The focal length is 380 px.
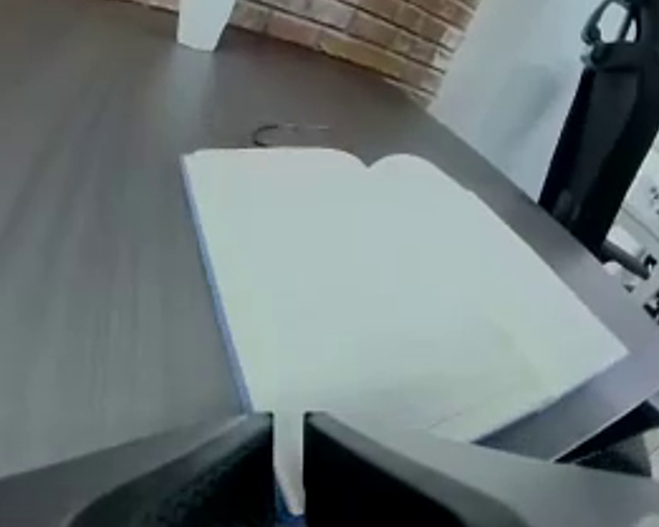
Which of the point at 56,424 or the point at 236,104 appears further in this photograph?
the point at 236,104

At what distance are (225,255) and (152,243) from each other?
0.111ft

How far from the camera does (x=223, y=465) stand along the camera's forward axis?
7.7 centimetres

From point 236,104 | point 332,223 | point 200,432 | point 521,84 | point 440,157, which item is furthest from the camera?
point 521,84

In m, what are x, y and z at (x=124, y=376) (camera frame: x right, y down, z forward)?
(-0.065, 0.038, 0.110)

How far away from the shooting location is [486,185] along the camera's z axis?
0.46m

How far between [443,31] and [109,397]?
999 millimetres

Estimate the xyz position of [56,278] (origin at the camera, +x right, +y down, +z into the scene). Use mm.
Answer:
(-102, 7, 122)

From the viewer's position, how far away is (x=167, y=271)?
151 millimetres

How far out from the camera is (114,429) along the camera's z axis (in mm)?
97

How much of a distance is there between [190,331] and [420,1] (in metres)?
0.91

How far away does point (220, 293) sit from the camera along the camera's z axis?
0.502 ft

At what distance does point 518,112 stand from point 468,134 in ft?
0.43

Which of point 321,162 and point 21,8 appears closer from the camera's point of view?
point 321,162

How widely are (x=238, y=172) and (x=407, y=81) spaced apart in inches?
31.86

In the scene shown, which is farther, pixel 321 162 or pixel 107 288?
pixel 321 162

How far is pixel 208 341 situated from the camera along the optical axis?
0.440ft

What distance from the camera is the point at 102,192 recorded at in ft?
0.55

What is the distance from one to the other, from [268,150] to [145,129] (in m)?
0.09

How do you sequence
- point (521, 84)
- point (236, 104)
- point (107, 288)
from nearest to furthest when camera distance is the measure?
point (107, 288) → point (236, 104) → point (521, 84)

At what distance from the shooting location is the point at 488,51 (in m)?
0.79

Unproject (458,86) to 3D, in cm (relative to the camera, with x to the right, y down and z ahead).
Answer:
(32.6, -43.2, 87.5)

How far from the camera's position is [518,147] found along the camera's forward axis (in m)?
0.89
